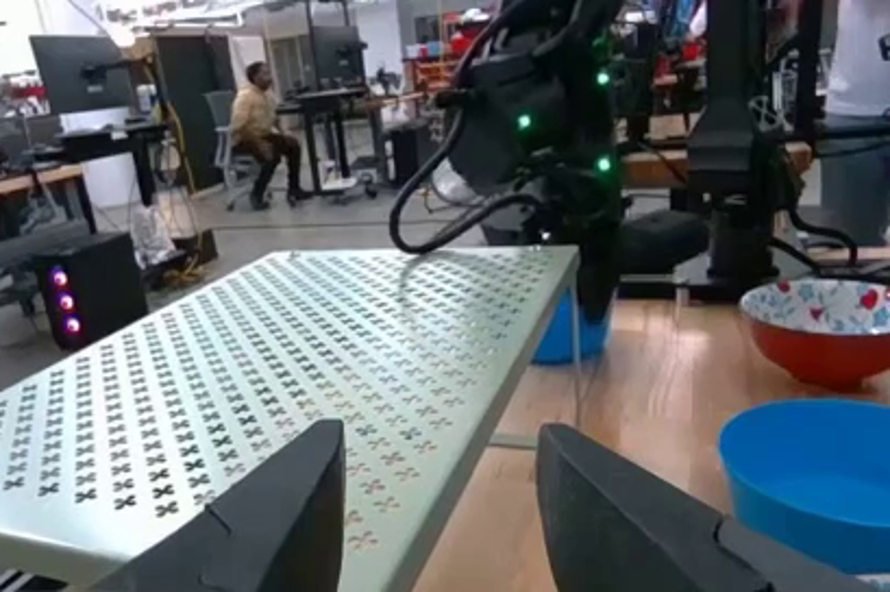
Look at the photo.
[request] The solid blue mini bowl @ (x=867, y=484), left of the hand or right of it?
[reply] right
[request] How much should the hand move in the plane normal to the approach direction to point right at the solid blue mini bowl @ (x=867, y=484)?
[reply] Right: 10.2 inches, down: 6.2 inches.
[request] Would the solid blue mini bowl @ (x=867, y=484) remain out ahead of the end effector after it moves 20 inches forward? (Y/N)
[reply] N.
